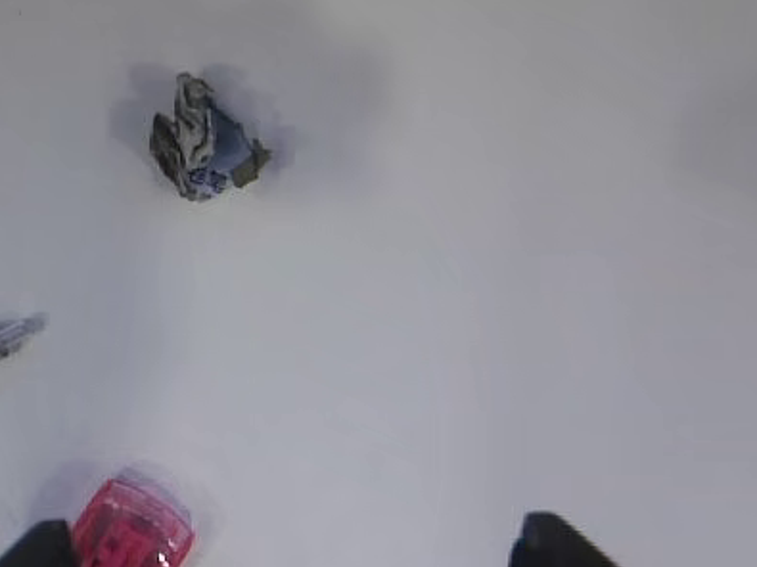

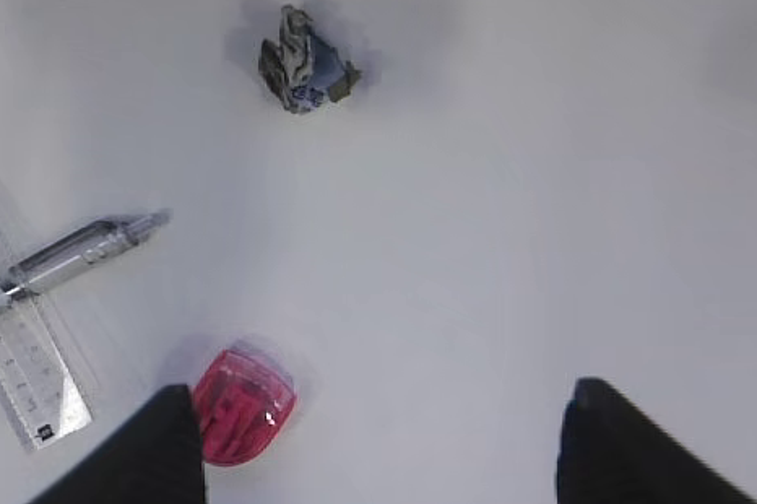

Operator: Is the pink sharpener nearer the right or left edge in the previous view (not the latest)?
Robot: left
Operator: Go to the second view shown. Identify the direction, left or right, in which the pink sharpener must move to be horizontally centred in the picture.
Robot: right
